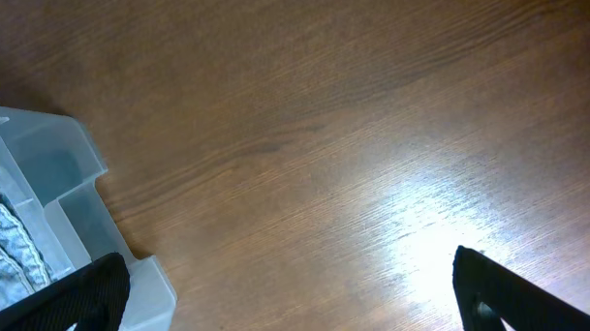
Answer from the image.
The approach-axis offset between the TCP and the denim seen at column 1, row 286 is 10 centimetres.
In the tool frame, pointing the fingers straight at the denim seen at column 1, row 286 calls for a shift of 21 centimetres to the left and 12 centimetres down.
